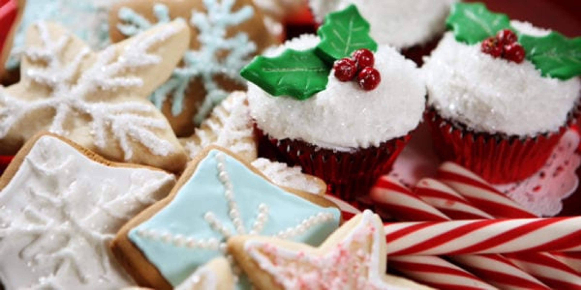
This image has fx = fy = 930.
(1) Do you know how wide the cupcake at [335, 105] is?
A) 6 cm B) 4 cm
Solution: A) 6 cm
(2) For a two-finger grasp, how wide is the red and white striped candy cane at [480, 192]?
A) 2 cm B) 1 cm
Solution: B) 1 cm
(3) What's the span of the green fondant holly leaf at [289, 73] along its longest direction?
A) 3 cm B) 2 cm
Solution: A) 3 cm
